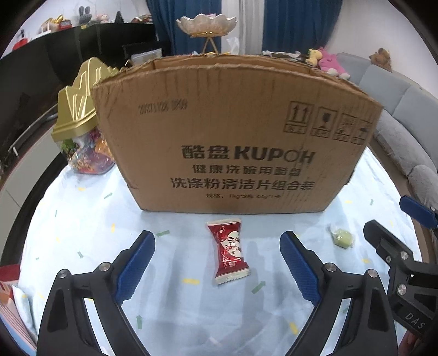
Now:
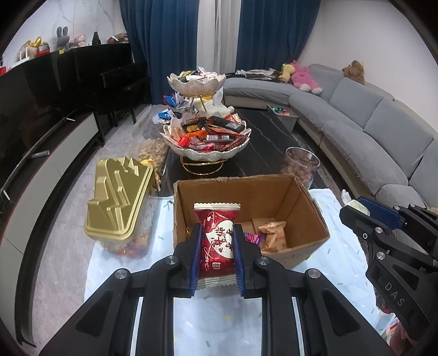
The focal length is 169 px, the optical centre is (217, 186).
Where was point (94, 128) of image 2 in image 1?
hidden
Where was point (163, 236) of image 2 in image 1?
hidden
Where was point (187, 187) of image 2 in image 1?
[165, 66]
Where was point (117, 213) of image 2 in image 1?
[82, 101]
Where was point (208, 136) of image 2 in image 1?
hidden
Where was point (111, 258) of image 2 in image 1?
[72, 176]
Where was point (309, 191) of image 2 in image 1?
hidden
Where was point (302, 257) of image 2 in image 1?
[342, 158]
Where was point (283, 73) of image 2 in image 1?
[310, 58]
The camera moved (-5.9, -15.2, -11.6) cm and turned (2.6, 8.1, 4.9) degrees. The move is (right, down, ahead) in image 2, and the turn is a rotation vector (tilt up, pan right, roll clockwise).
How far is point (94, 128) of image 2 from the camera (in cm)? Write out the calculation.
In image 1: hidden, so can't triangulate
Depth ≈ 120.6 cm
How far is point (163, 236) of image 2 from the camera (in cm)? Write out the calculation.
In image 1: hidden, so can't triangulate
Depth ≈ 36.8 cm
